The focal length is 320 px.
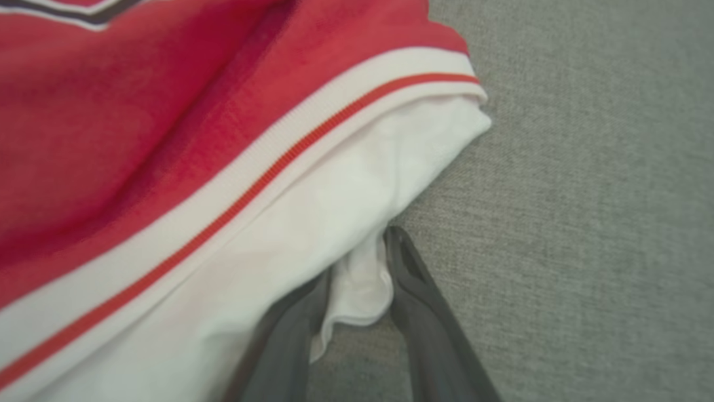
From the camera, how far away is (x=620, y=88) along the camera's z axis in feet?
0.431

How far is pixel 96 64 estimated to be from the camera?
6.8cm

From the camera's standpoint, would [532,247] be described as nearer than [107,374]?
No

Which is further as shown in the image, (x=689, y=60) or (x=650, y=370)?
(x=689, y=60)

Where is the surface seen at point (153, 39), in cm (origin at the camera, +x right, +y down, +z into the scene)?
(-4.7, -3.7, 7.3)

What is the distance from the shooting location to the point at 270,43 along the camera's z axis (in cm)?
8.9

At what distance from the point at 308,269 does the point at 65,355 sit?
5.4 centimetres

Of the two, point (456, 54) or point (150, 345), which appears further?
point (456, 54)

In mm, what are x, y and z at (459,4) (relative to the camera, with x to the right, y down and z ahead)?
(43, -82, 137)

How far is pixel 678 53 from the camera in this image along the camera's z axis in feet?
0.481

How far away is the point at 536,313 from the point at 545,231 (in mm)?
26

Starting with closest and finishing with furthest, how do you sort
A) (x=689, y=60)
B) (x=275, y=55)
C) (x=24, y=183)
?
(x=24, y=183)
(x=275, y=55)
(x=689, y=60)

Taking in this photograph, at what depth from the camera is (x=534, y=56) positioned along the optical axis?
0.131m

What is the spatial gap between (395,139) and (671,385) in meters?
0.109

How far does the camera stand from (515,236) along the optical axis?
0.332 feet

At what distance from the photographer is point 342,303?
0.083 metres

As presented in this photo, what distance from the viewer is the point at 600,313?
0.315 ft

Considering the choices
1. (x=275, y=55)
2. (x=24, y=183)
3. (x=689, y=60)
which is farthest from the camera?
(x=689, y=60)

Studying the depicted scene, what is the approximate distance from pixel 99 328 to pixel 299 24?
0.291 ft

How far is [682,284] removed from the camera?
0.103 m

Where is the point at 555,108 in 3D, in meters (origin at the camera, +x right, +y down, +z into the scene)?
(0.074, -0.034, 0.122)

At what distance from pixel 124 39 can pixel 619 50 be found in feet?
0.596

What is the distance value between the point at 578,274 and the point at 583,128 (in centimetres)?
5.5
